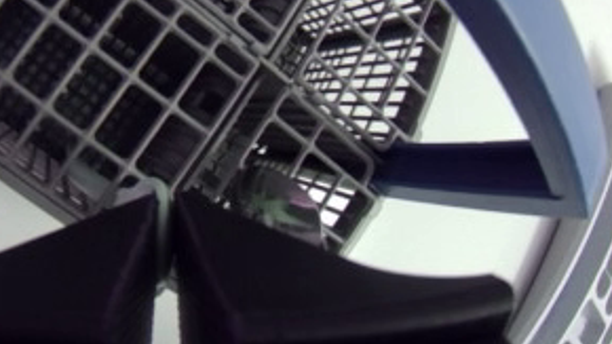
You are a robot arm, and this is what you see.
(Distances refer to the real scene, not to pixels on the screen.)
How far is pixel x=515, y=313 from pixel x=435, y=119?
Answer:
The segment joining pixel x=515, y=313 and pixel x=435, y=119 has a length of 24.5 cm.
How far is pixel x=404, y=233 from pixel x=515, y=155?
Answer:
The segment joining pixel x=404, y=233 and pixel x=515, y=155 has a length of 23.0 cm.
How far is pixel x=435, y=115 from pixel x=72, y=250?
Answer:
The segment joining pixel x=435, y=115 and pixel x=72, y=250 has a length of 31.8 cm.
Which is more close to camera, pixel x=435, y=119 or pixel x=515, y=313?
Answer:
Out of pixel x=435, y=119 and pixel x=515, y=313, closest to the camera is pixel x=435, y=119.
Which is closer to where the photo was taken from, pixel x=72, y=250 or pixel x=515, y=155?
Answer:
Measured from the camera, the closer of pixel x=72, y=250 and pixel x=515, y=155 is pixel x=72, y=250.
For this image, determine the depth of pixel x=435, y=115.
Answer:
In this image, the depth of pixel x=435, y=115 is roughly 34.9 cm.
Check whether pixel x=494, y=163 lies at a greater depth than pixel x=404, y=233. Return a boolean.
Answer:
false
